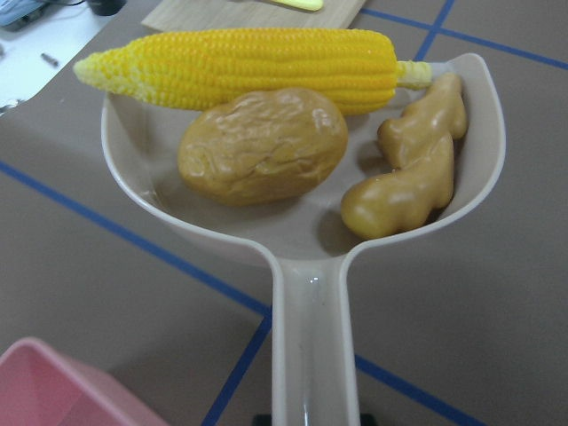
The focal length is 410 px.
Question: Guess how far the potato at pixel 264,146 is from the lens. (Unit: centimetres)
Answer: 19.1 cm

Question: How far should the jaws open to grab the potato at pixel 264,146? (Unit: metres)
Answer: 0.054 m

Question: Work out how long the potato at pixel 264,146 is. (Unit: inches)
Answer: 3.3 in

